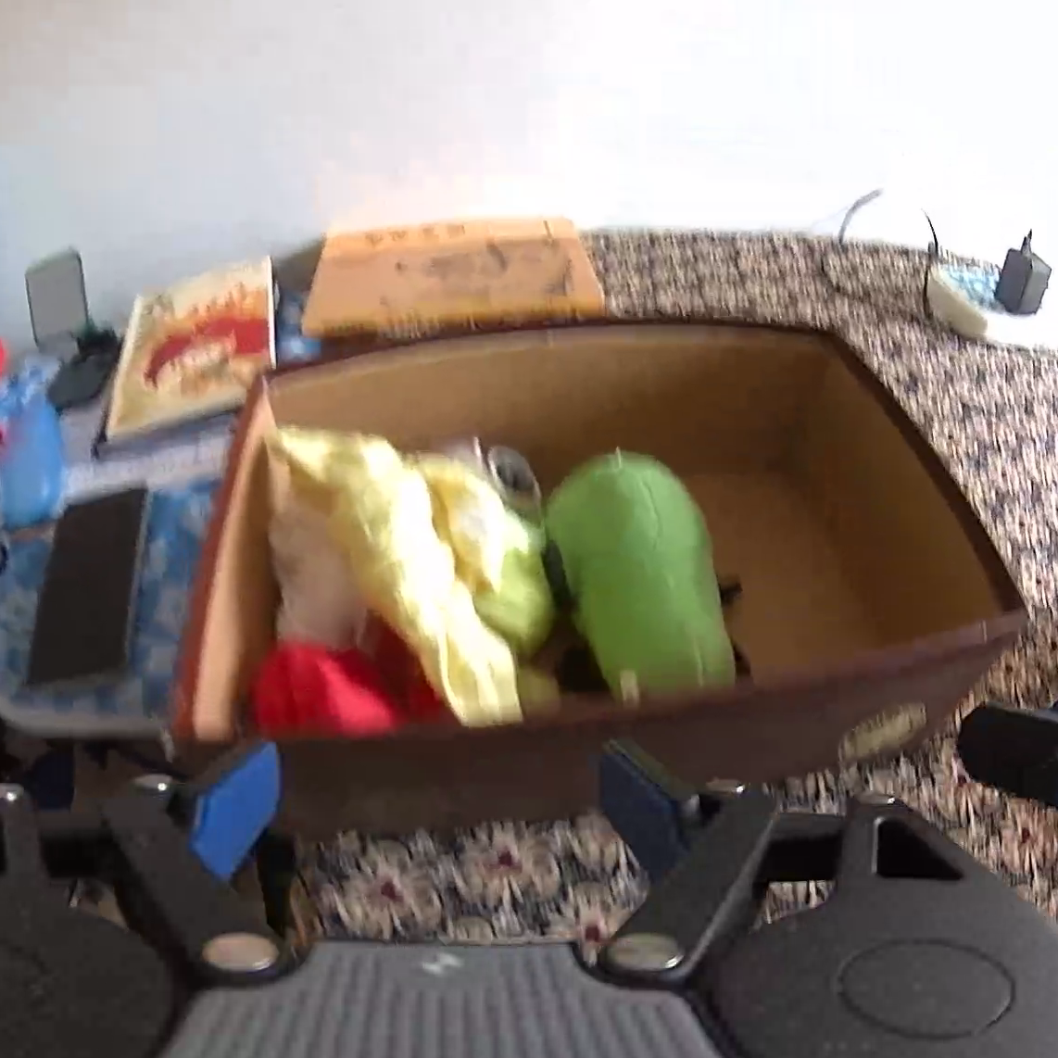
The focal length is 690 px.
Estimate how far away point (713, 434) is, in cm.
38.2
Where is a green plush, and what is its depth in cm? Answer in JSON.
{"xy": [633, 542], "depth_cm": 29.2}
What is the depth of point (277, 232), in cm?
64.1
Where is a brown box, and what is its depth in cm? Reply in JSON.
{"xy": [879, 600], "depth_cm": 32.1}
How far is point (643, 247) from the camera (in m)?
0.613
